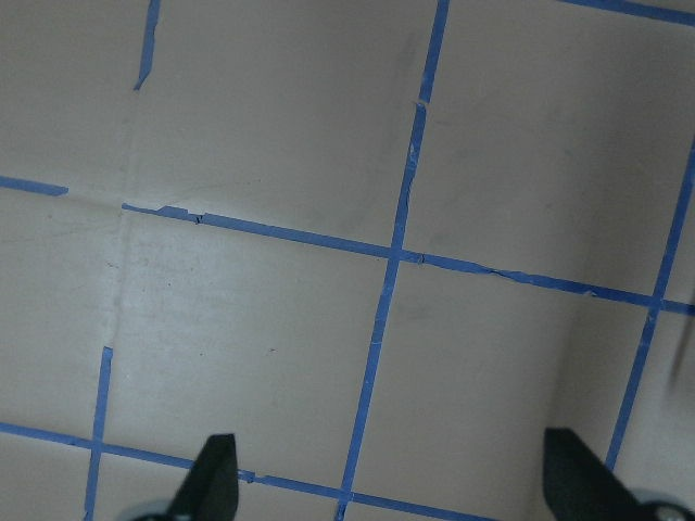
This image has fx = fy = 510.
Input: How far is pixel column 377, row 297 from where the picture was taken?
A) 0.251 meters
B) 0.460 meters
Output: B) 0.460 meters
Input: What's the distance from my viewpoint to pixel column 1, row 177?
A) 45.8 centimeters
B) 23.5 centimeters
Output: A) 45.8 centimeters
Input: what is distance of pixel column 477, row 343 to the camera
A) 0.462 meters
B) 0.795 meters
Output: A) 0.462 meters
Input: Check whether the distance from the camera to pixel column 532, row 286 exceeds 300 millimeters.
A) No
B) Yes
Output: B) Yes
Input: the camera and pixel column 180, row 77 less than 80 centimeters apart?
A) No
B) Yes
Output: B) Yes
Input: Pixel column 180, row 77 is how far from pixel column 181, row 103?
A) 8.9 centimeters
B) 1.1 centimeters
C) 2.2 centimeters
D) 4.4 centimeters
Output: C) 2.2 centimeters
